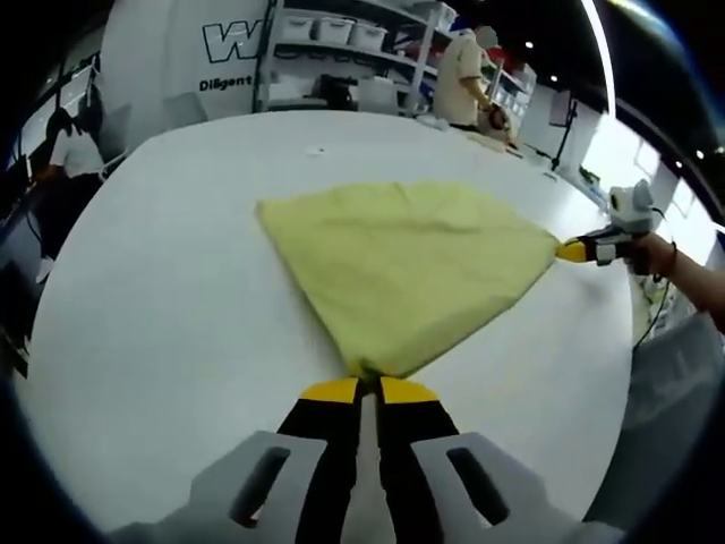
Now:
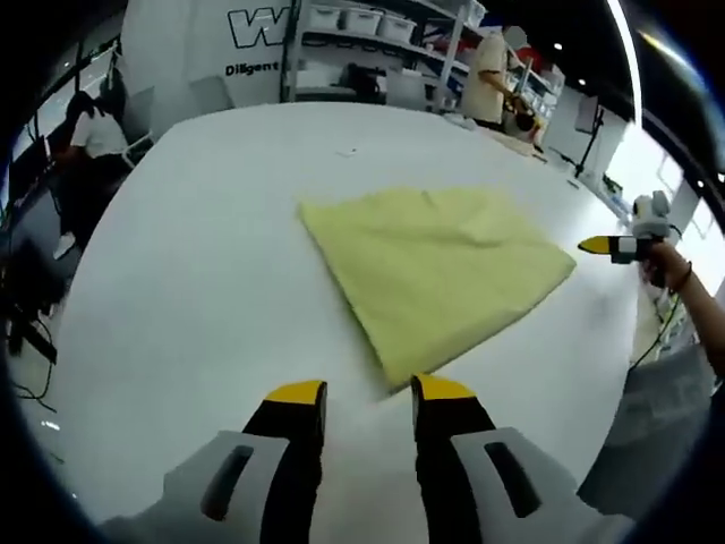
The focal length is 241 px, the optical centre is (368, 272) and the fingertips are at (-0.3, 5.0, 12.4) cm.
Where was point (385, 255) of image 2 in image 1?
[350, 249]
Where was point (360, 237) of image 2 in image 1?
[322, 232]
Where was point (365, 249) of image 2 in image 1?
[328, 243]
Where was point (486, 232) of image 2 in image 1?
[463, 221]
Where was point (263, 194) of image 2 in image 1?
[224, 196]
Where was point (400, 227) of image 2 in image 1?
[367, 219]
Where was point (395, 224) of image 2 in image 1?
[361, 218]
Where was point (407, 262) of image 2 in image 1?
[375, 254]
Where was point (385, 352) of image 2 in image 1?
[349, 350]
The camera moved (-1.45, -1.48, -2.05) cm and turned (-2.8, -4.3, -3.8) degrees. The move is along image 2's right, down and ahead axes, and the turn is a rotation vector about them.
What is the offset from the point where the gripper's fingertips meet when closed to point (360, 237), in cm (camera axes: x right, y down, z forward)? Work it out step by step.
Match in image 1: (322, 232)
Lens distortion: small
Corrected for the turn = (322, 232) rotated by (2.8, 4.3, 3.8) degrees = (343, 218)
Shift in y = 218 − 237 = -19 px
Pixels from centre = 218 − 272 = -54 px
Depth = (focal length × move down − pixels from centre × move ahead) / shift = (241 × (-1.48) − (-54) × (-2.05)) / (-19) = (-356.68 − 110.7) / (-19) = -467.38 / (-19) = 24.6 cm
Right of the camera = (x − centre x) × depth / focal length = (360 − 368) × 24.6 / 241 = -0.8 cm
Down from the camera = (y − centre y) × depth / focal length = (237 − 272) × 24.6 / 241 = -3.6 cm
From the fingertips = (right, down, depth) − fingertips = (-0.8, -3.6, 24.6) − (-0.3, 5.0, 12.4) = (-0.5, -8.6, 12.2) cm
Would closing now pinch that exact spot? no
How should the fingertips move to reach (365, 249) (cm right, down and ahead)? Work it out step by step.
Match in image 1: (328, 243)
Lens distortion: small
Corrected for the turn = (328, 243) rotated by (2.8, 4.3, 3.8) degrees = (349, 229)
Shift in y = 229 − 249 = -20 px
Pixels from centre = 229 − 272 = -43 px
Depth = (focal length × move down − pixels from centre × move ahead) / shift = (241 × (-1.48) − (-43) × (-2.05)) / (-20) = (-356.68 − 88.15) / (-20) = -444.83 / (-20) = 22.2 cm
Right of the camera = (x − centre x) × depth / focal length = (365 − 368) × 22.2 / 241 = -0.3 cm
Down from the camera = (y − centre y) × depth / focal length = (249 − 272) × 22.2 / 241 = -2.1 cm
From the fingertips = (right, down, depth) − fingertips = (-0.3, -2.1, 22.2) − (-0.3, 5.0, 12.4) = (0.0, -7.1, 9.8) cm
Would closing now pinch that exact spot? no
